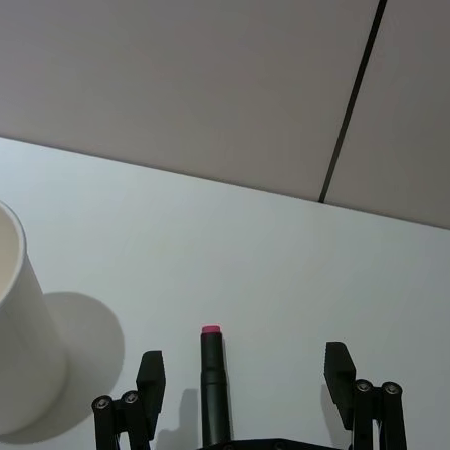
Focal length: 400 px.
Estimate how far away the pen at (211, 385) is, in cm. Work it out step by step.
Physical size ≈ 1.5 cm
Opposite edges: (200, 386), (227, 385)
Size in the image = √((227 − 200)² + (386 − 385)²) = 27 px
Depth = focal length × physical size ÷ size in the image = 400 × 1.5 ÷ 27 = 22.2 cm
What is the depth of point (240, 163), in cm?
32.8
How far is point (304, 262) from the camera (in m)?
0.302
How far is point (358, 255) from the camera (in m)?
0.309
